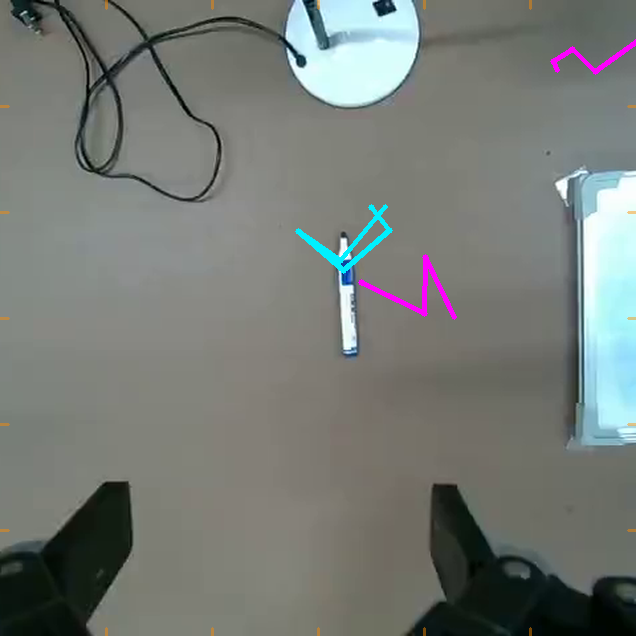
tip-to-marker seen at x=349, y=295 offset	right 43mm, then up 32mm, then forward 417mm
